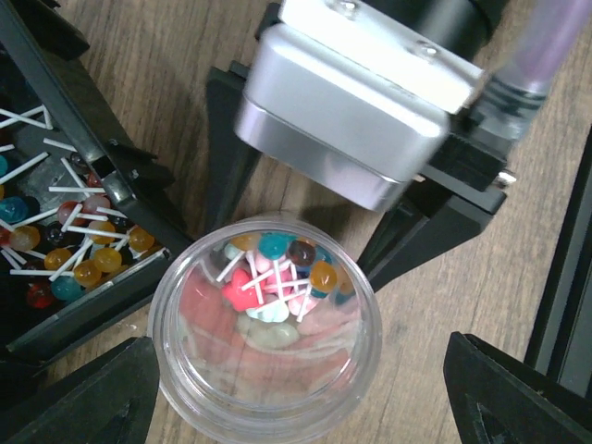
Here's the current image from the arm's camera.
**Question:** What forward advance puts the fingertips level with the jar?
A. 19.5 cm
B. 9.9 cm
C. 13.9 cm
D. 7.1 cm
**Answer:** D. 7.1 cm

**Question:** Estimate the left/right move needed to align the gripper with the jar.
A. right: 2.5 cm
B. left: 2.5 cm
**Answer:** B. left: 2.5 cm

